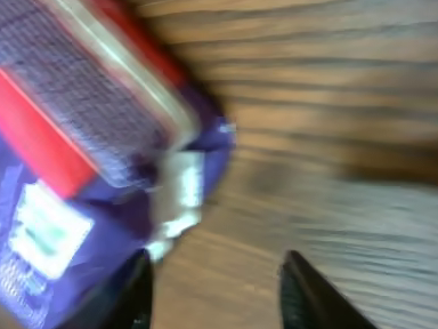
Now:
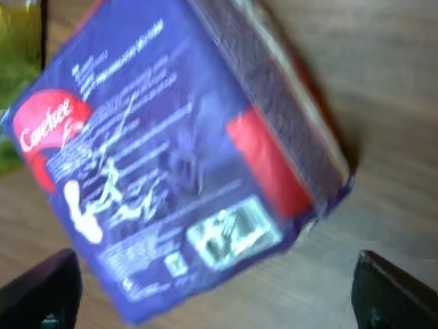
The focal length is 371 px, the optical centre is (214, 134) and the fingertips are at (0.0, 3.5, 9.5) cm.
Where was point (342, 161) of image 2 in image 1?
[180, 103]
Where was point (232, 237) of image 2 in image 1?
[38, 234]
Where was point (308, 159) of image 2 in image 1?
[98, 110]
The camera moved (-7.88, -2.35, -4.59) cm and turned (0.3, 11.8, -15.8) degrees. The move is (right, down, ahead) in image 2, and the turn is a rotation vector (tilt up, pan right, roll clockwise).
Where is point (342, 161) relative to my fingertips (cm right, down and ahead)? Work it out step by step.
In image 1: (180, 103)
Lens distortion: small
Corrected for the turn = (180, 103) rotated by (-0.3, -11.8, 15.8) degrees = (111, 85)
Parallax in x = 111 − 342 = -231 px
Pixels from centre = 111 − 214 = -103 px
Depth = (focal length × move right − pixels from centre × move ahead) ÷ parallax = (371 × (-7.88) − (-103) × (-4.59)) ÷ (-231) = (-2923.48 − 472.77) ÷ (-231) = -3396.25 ÷ (-231) = 14.7 cm
Right of the camera = (x − centre x) × depth ÷ focal length = (342 − 214) × 14.7 ÷ 371 = 5.1 cm
Down from the camera = (y − centre y) × depth ÷ focal length = (161 − 134) × 14.7 ÷ 371 = 1.1 cm
Offset = (right, down, depth) − fingertips = (5.1, 1.1, 14.7) − (0.0, 3.5, 9.5) = (5.1, -2.4, 5.2) cm
Between the fingers? no
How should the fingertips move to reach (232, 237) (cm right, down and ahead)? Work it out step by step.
In image 1: (38, 234)
Lens distortion: small
Corrected for the turn = (38, 234) rotated by (-0.3, -11.8, 15.8) degrees = (-92, 180)
Parallax in x = -92 − 232 = -324 px
Pixels from centre = -92 − 214 = -306 px
Depth = (focal length × move right − pixels from centre × move ahead) ÷ parallax = (371 × (-7.88) − (-306) × (-4.59)) ÷ (-324) = (-2923.48 − 1404.54) ÷ (-324) = -4328.02 ÷ (-324) = 13.4 cm
Right of the camera = (x − centre x) × depth ÷ focal length = (232 − 214) × 13.4 ÷ 371 = 0.7 cm
Down from the camera = (y − centre y) × depth ÷ focal length = (237 − 134) × 13.4 ÷ 371 = 3.7 cm
Offset = (right, down, depth) − fingertips = (0.7, 3.7, 13.4) − (0.0, 3.5, 9.5) = (0.7, 0.2, 3.9) cm
Between the fingers? no
